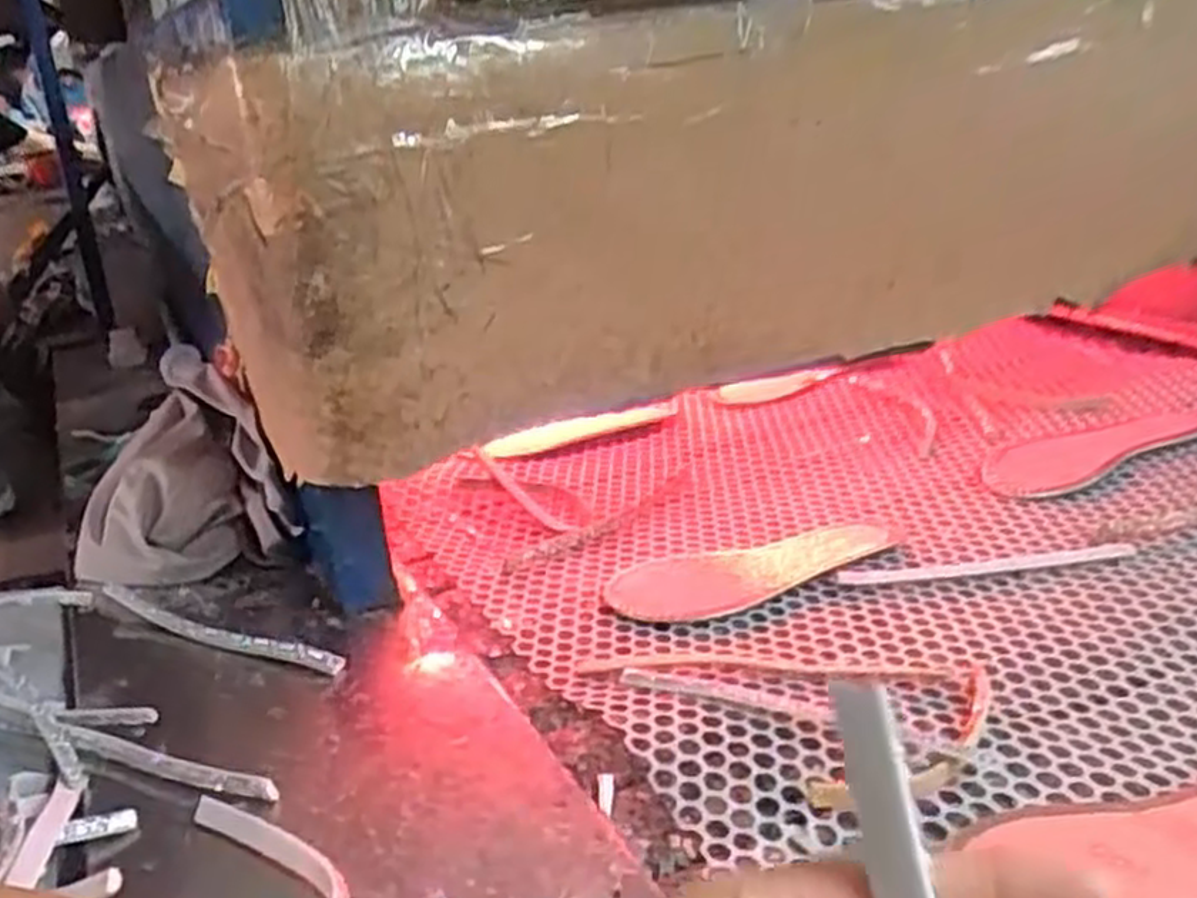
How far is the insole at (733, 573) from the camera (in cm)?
72.9
